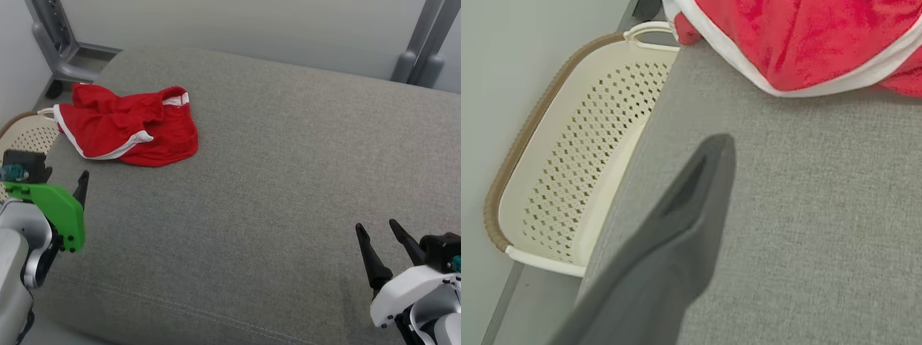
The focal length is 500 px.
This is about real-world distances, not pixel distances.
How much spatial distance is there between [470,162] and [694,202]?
0.543m

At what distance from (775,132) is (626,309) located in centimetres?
21.7

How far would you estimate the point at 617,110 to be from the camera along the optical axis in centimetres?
72.0

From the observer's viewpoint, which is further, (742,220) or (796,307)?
(742,220)

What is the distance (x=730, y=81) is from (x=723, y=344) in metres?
0.155

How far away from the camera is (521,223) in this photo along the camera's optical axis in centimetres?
62.1

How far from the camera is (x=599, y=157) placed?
711 millimetres

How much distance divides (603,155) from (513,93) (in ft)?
0.463

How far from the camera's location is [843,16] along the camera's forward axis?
24.8cm

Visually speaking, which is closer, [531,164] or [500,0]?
[500,0]

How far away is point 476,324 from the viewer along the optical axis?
60.4cm

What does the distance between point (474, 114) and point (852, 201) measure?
1.503 feet

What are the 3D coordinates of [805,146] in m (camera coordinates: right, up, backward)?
(0.061, 0.014, -0.268)

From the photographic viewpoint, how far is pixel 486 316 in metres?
0.616

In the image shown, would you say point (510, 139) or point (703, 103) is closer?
point (703, 103)

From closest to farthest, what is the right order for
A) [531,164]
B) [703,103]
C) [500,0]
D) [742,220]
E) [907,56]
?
[907,56] → [742,220] → [703,103] → [500,0] → [531,164]

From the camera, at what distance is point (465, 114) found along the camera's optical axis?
56.9 centimetres

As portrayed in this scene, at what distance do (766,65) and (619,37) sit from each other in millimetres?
457

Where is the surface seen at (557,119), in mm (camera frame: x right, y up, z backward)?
(-160, 68, -664)

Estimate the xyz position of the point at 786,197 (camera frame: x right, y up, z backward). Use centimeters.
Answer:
(4.9, -1.3, -26.0)

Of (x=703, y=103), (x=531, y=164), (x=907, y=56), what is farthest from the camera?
(x=531, y=164)

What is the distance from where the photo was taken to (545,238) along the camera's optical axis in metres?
0.638

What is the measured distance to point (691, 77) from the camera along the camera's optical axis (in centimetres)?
33.8
